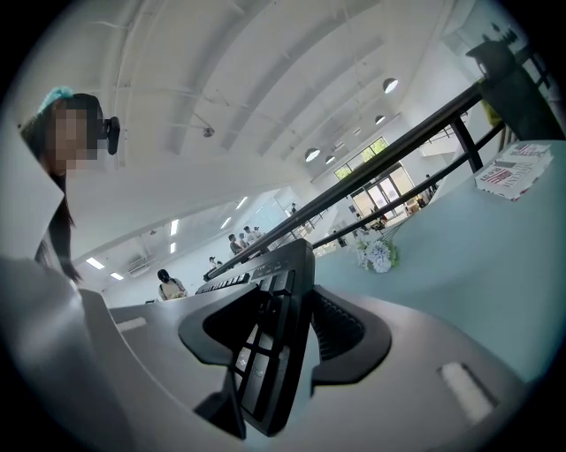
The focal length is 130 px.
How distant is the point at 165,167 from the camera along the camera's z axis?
2.12 m

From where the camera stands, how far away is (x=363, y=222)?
0.63 meters

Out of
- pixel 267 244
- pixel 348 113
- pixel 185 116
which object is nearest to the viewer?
pixel 267 244

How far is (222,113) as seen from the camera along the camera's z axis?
2299mm

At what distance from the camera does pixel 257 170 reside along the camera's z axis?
13.895ft

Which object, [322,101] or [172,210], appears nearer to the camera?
[172,210]

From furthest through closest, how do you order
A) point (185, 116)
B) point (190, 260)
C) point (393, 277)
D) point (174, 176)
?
1. point (190, 260)
2. point (174, 176)
3. point (185, 116)
4. point (393, 277)

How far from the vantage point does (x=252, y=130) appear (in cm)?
329.1

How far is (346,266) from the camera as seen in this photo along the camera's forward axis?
1.424 feet

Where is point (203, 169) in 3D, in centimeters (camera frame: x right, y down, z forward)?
(-192.1, -123.2, 282.6)

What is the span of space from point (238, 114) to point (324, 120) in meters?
3.17

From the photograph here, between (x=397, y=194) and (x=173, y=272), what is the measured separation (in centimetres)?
1097.7

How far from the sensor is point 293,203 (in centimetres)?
559.8

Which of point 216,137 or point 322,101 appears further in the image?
point 322,101

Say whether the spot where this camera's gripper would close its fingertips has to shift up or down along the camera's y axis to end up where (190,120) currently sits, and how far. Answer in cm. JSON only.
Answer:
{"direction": "up", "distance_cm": 190.9}

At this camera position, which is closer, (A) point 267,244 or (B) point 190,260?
(A) point 267,244

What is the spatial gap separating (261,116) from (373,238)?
3.96 m

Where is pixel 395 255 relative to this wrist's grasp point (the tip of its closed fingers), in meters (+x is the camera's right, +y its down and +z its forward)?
(0.289, 0.036, 0.166)

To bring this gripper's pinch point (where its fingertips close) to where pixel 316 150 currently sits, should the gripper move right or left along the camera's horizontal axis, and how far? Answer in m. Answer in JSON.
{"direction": "right", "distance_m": 0.946}

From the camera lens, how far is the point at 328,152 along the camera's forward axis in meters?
5.83

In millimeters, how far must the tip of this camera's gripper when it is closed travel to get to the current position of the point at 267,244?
891

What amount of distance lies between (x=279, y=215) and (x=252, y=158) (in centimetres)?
249.9

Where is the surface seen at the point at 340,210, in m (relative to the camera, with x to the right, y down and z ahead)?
(3.021, -0.517, 6.845)

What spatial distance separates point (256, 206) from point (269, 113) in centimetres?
385.1

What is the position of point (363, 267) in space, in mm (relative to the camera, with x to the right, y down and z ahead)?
(243, 143, 358)

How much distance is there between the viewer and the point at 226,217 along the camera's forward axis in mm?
5929

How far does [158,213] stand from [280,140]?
13.538ft
